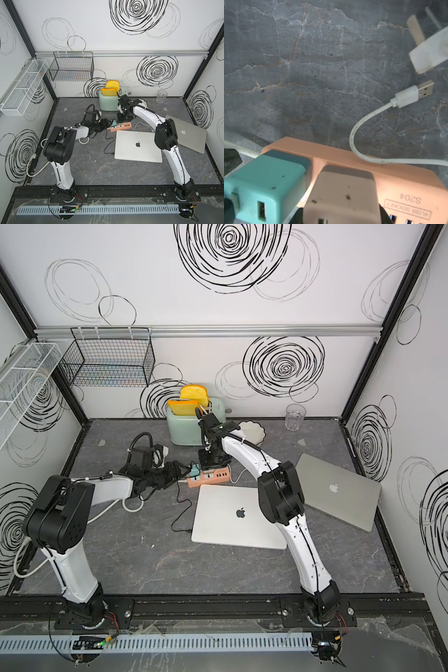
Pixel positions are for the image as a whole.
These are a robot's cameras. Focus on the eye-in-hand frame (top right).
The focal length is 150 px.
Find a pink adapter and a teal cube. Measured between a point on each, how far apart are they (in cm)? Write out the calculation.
Pink adapter: at (343, 204), depth ≈ 7.6 cm
Teal cube: at (266, 188), depth ≈ 8.8 cm
Gap across the image ≈ 4.5 cm
Depth gap = 8.8 - 7.6 = 1.2 cm
Distance = √(gap across the image² + depth gap²) = √(4.5² + 1.2²) = 4.7 cm
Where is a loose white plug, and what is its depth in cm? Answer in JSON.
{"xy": [429, 49], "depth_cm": 8.9}
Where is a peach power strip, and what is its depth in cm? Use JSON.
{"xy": [408, 188], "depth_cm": 10.6}
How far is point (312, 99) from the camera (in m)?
0.148
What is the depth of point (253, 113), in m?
0.166
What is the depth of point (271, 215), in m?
0.086
